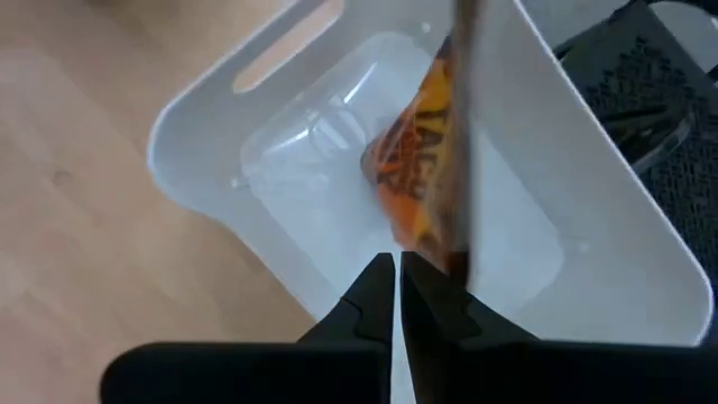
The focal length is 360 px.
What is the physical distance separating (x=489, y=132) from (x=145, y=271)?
20.8cm

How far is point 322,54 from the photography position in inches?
7.76

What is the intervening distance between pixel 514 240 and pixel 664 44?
0.48m

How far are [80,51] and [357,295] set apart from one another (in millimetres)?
213

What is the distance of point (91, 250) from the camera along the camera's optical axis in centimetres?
20.2

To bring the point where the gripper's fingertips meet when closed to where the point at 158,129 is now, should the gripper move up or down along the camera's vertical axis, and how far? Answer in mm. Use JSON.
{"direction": "up", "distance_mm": 43}

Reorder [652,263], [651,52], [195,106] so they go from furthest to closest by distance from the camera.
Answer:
[651,52] → [652,263] → [195,106]

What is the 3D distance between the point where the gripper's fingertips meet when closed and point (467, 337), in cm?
5.1

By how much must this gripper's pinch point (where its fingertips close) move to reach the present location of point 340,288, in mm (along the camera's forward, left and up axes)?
(102, 22, -31)

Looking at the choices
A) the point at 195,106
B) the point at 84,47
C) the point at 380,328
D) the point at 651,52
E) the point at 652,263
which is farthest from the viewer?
the point at 651,52

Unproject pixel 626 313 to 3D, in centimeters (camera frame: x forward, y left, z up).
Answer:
(16.3, -12.1, -5.0)

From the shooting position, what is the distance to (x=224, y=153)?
0.20 metres

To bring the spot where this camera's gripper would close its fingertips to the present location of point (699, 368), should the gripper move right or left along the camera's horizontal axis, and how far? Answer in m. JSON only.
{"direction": "right", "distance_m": 0.022}

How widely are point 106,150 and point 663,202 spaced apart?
2.137 feet

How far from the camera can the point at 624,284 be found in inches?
6.67

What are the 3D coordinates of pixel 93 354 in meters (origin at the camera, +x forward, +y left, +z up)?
(0.208, 0.155, -0.087)

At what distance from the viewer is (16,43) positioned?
18.8 centimetres

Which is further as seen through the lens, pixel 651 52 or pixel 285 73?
pixel 651 52

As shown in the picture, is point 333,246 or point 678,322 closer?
point 678,322

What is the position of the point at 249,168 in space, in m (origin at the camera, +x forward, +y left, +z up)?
(0.200, 0.061, 0.020)

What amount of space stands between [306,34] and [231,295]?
15.3 cm

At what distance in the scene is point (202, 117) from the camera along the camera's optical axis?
0.13 metres

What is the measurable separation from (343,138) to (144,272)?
13.6 centimetres

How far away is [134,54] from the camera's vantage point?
7.57 inches

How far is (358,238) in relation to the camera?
20.8 cm

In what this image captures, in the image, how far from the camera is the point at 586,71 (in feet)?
1.58

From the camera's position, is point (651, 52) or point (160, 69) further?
point (651, 52)
